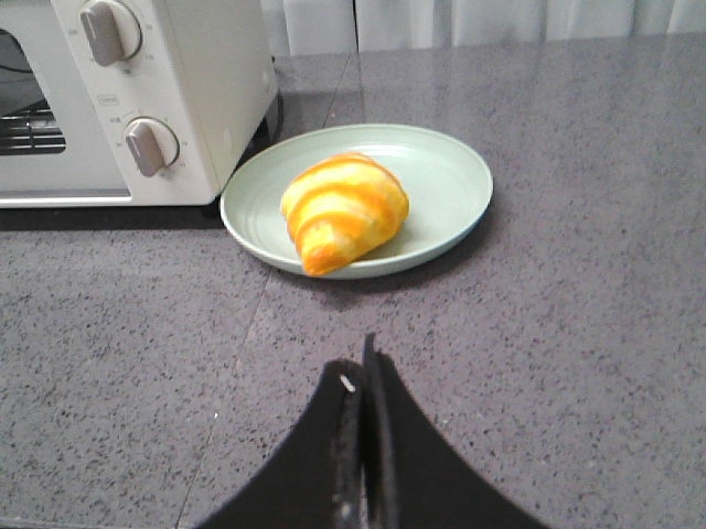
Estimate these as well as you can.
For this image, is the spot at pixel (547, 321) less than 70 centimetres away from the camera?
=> yes
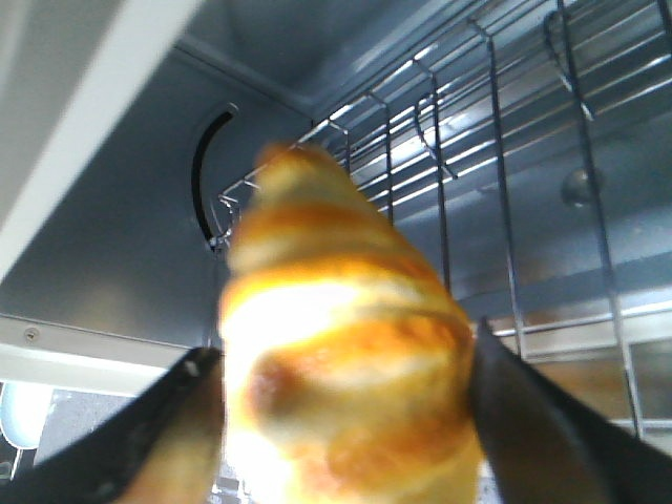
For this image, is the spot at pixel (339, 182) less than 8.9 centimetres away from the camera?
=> no
